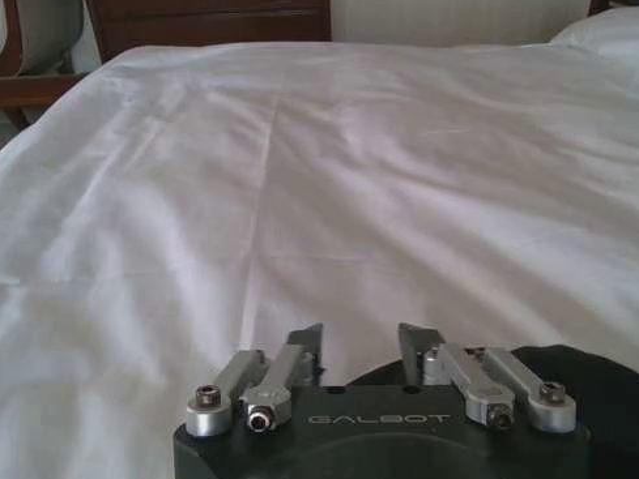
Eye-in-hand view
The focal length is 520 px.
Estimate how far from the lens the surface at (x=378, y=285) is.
around 16.7 in
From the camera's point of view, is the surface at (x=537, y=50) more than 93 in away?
nope
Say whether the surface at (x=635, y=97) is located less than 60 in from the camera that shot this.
yep
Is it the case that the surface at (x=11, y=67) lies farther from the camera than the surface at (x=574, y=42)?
yep
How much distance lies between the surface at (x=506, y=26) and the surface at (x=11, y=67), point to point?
around 103.0 in
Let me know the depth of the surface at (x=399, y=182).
around 22.1 in
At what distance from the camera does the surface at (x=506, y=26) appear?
around 117.0 in
